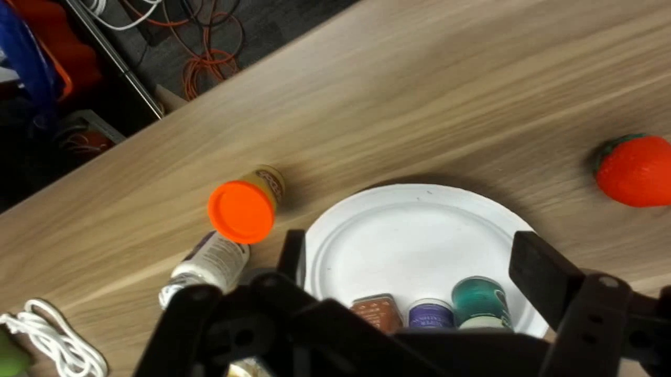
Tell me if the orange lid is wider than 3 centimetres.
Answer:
yes
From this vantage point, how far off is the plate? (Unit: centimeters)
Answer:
32.7 centimetres
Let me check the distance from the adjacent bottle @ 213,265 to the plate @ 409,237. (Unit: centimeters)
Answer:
16.5 centimetres
